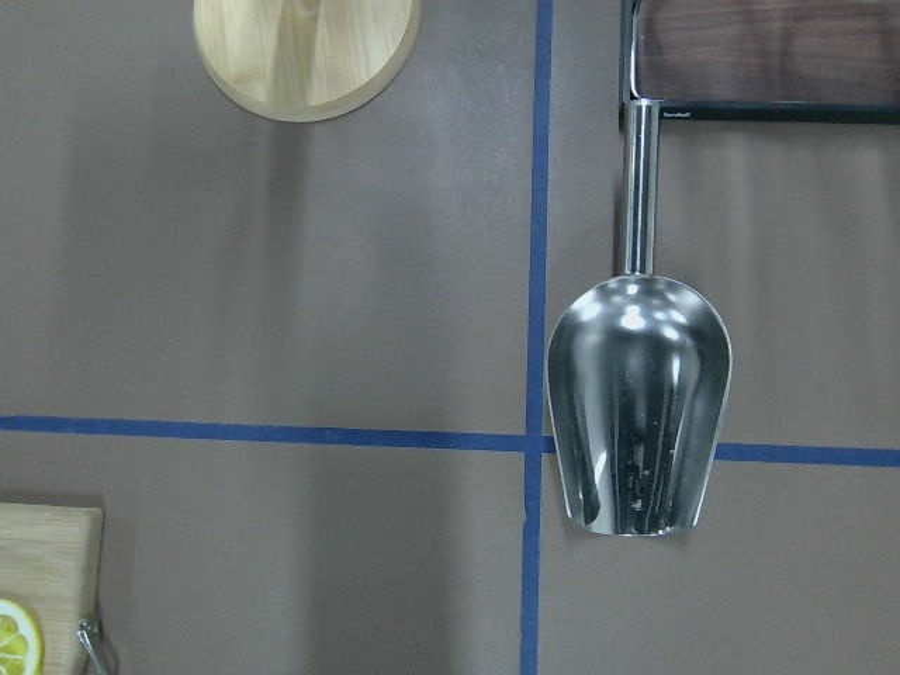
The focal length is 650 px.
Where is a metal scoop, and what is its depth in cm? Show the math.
Location: (639, 359)
Edges: (572, 306), (727, 337)
Size in pixels = √((727 - 572)² + (337 - 306)²) = 158 px
True size ≈ 8.4 cm
Depth = focal length × true size / size in pixels = 650 × 8.4 / 158 = 34.6 cm
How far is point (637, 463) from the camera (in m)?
0.354
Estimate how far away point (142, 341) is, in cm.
41.3
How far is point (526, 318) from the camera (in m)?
0.397
